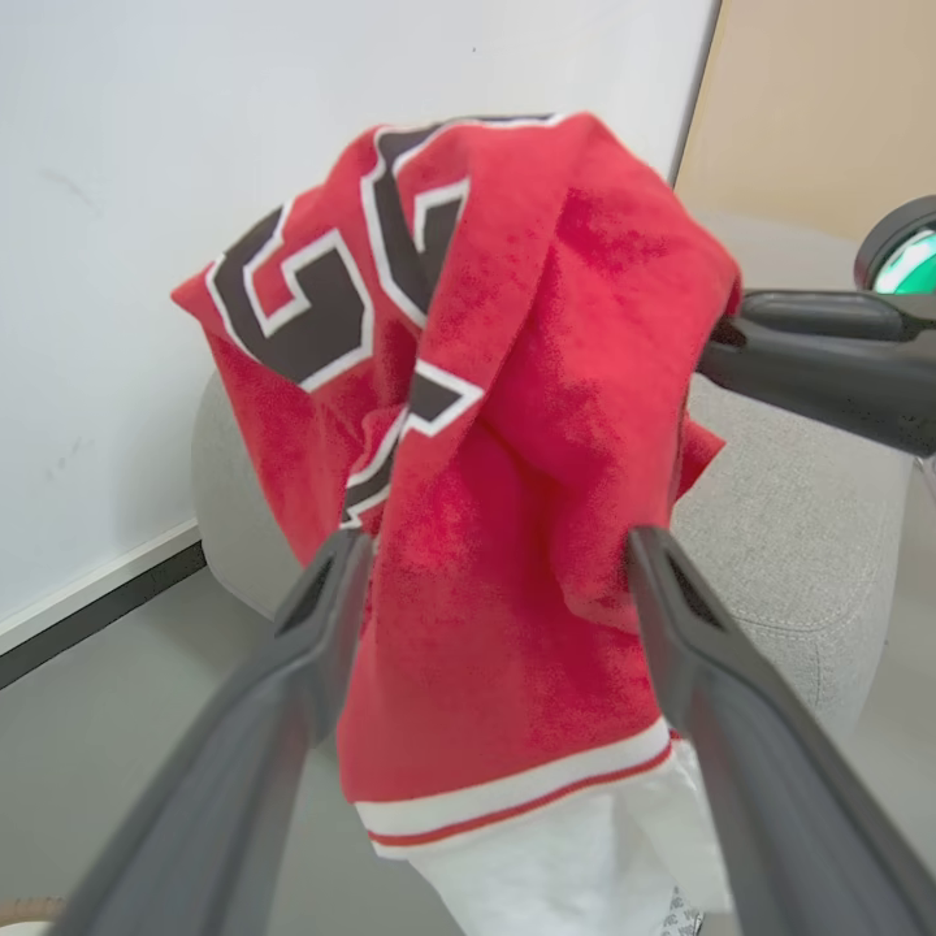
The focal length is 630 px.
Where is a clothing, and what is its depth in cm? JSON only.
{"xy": [462, 310], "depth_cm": 10.7}
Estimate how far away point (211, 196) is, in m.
0.589
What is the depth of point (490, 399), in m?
0.115
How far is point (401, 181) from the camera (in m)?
0.116
